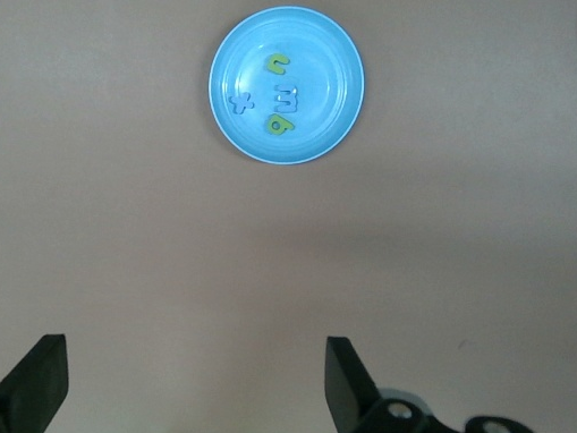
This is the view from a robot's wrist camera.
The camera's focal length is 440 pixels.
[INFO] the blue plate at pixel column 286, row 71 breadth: 199 millimeters.
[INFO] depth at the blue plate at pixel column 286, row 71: 582 millimeters.
